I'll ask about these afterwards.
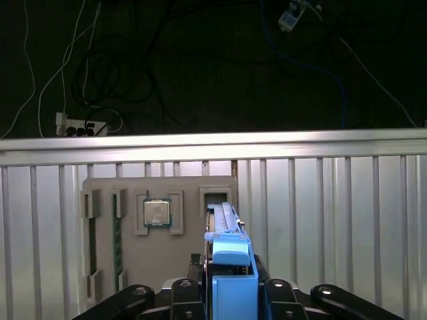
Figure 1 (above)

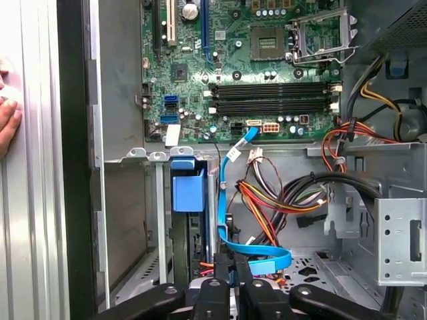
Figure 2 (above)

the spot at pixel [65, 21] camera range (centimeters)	18.1
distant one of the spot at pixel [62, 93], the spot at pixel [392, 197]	spot at pixel [392, 197]
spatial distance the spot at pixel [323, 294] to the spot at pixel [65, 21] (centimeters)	22.3
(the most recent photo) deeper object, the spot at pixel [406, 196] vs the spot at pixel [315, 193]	spot at pixel [315, 193]
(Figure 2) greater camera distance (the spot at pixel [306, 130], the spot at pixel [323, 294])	spot at pixel [306, 130]
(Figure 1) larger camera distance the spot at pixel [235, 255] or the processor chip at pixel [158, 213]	processor chip at pixel [158, 213]
